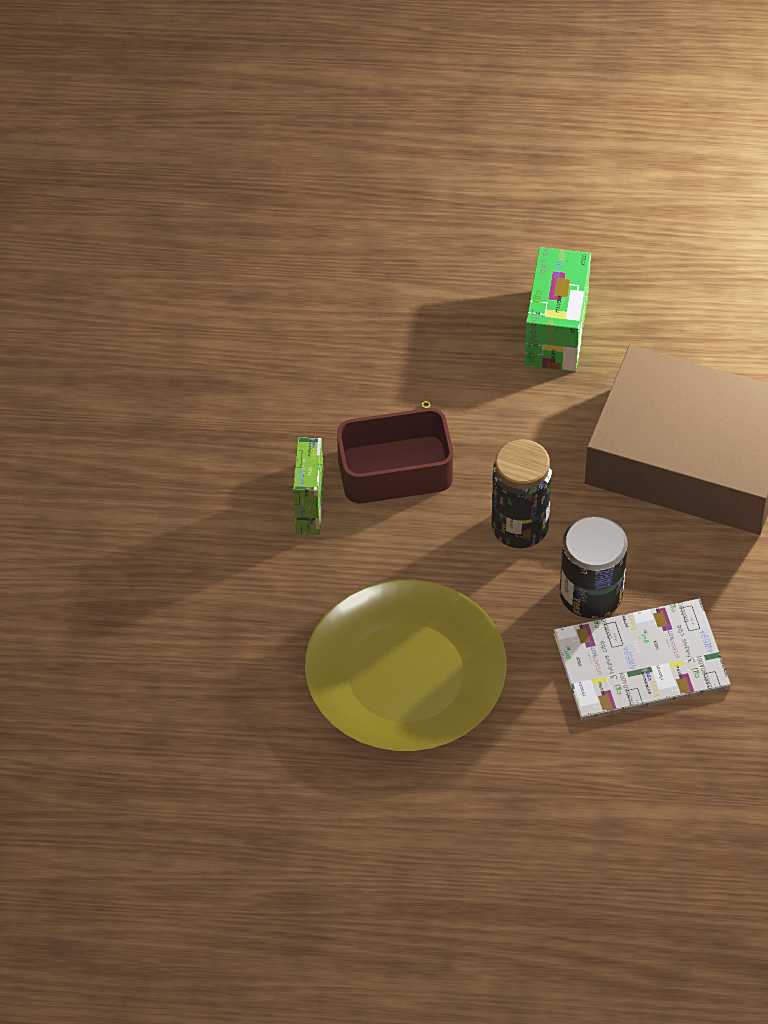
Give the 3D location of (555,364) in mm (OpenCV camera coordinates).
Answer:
(210, -181, 3702)

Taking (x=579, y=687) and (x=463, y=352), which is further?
(x=463, y=352)

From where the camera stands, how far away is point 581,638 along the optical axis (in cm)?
347.7

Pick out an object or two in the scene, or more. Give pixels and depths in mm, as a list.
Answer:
- book (641, 659): 3459 mm
- jar (521, 494): 3463 mm

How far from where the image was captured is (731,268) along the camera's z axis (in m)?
3.797

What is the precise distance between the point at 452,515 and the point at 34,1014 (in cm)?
78.9

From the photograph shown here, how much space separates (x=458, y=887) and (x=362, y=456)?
1.937ft

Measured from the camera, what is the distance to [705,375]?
11.830ft

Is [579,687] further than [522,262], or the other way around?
[522,262]

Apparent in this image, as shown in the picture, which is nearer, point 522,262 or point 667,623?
point 667,623

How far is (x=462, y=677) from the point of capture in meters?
3.456

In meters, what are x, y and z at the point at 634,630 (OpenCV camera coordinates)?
(0.289, 0.137, 3.482)

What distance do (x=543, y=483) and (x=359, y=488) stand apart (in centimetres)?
23.8

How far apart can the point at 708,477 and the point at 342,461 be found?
43.1cm

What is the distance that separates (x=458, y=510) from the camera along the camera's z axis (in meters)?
3.593

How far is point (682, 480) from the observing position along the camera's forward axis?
3.534 m

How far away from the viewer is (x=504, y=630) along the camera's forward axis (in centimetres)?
349.6

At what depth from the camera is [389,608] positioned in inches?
137.91
